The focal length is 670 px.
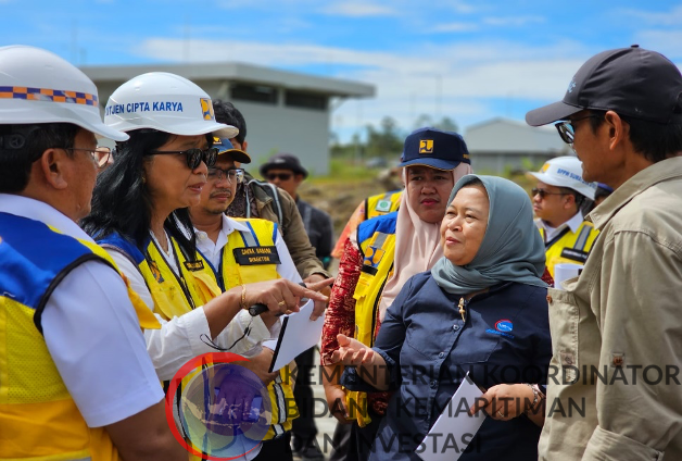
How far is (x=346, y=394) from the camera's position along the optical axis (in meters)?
3.55

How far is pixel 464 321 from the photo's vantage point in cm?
275

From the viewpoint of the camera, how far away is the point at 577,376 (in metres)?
2.08

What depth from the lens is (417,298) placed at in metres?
2.92

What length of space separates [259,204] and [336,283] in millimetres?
919

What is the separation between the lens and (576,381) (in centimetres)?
209

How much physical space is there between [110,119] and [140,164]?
0.27m

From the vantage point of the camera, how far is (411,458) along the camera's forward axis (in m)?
2.72

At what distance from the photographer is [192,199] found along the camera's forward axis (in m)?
2.71

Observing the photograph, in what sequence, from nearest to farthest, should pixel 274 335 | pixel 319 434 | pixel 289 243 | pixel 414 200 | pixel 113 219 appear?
pixel 113 219 → pixel 274 335 → pixel 414 200 → pixel 289 243 → pixel 319 434

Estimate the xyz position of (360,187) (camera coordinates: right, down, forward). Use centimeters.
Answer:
(70, -158, 2469)

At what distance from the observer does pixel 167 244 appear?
9.12 feet

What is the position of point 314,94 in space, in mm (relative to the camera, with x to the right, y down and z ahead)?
(-1654, -8472, 41562)

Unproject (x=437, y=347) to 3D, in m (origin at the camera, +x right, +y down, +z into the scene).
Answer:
(0.40, 0.48, 2.75)

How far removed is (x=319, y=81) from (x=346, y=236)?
36135 mm

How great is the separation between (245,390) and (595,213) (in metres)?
1.49

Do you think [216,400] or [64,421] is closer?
[64,421]

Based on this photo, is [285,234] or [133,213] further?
[285,234]

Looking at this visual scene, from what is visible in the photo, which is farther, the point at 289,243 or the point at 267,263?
the point at 289,243

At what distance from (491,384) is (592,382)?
2.10 ft

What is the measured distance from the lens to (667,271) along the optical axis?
186cm

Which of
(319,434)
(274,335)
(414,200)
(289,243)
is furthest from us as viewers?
(319,434)

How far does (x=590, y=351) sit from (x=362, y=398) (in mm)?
1546
